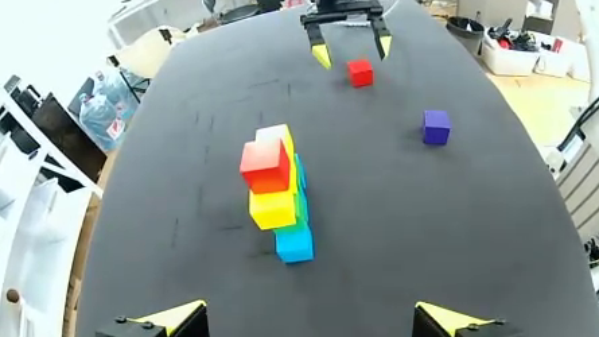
grip width for the yellow cube at (273, 209): 3.6cm
the purple cube at (435, 123) compared to the yellow cube at (273, 209), nearer: the yellow cube
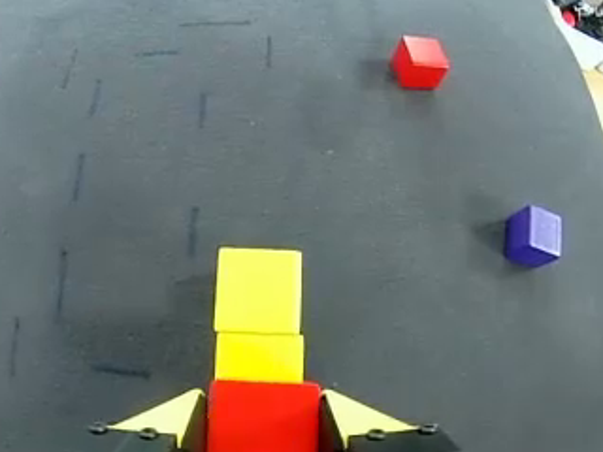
grip width for the top yellow cube at (257, 294): 3.0cm
the top yellow cube at (257, 294) compared to the red cube at (421, 63), nearer: the top yellow cube
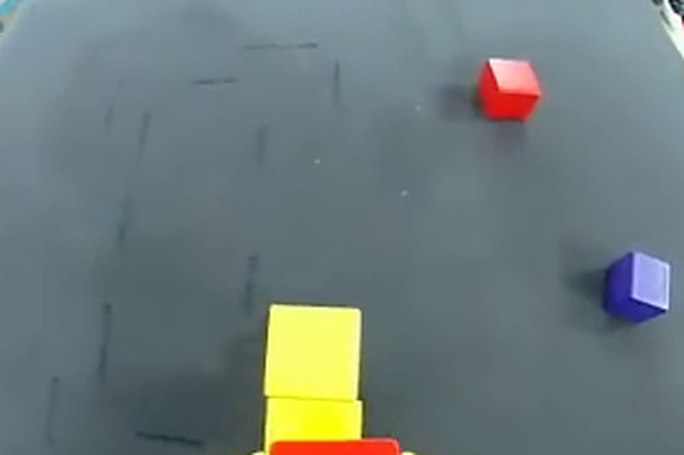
the red cube at (513, 92) compared to the purple cube at (639, 277), nearer: the purple cube
